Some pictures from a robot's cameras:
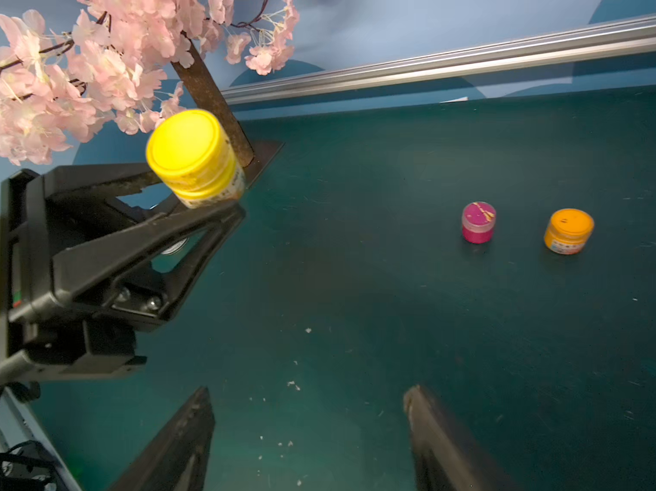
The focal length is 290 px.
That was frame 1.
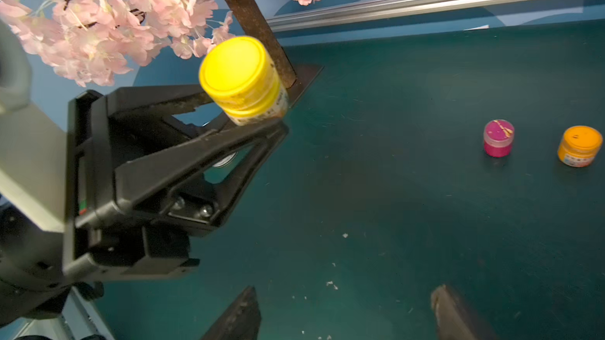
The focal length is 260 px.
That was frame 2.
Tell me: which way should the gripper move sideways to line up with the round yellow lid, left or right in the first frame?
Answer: right
